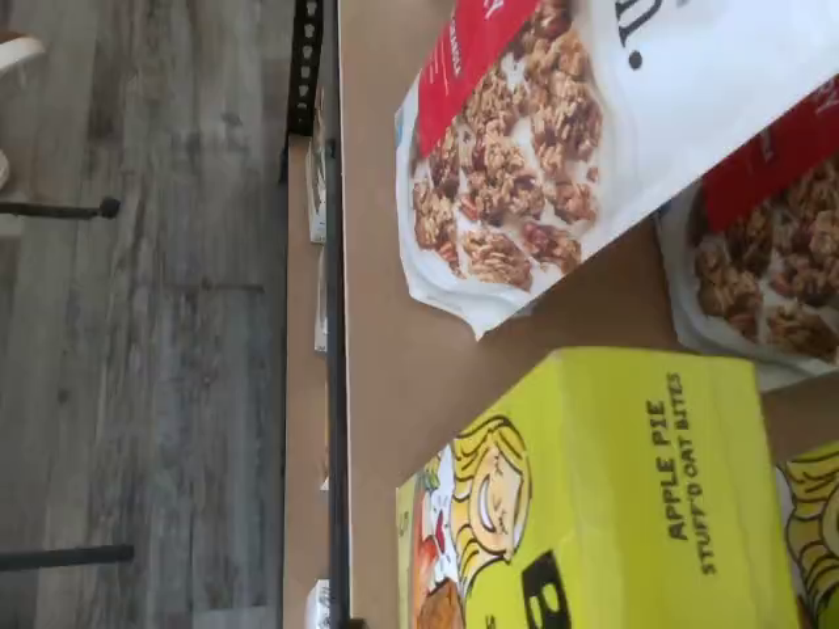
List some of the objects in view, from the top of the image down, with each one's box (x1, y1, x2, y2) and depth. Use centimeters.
white granola bag: [396, 0, 839, 338], 24.5 cm
white granola bag: [658, 157, 839, 391], 30.5 cm
yellow snack box: [396, 349, 798, 629], 15.8 cm

